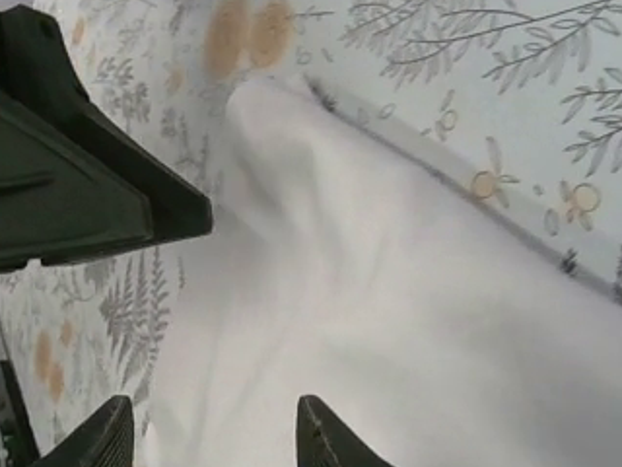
Lateral offset, tool tip to the white cloth at pixel column 558, row 413 in centimeters? -> 8.3 right
Say the depth of the white cloth at pixel column 558, row 413. Measure in centimeters. Digits only. -> 18.4
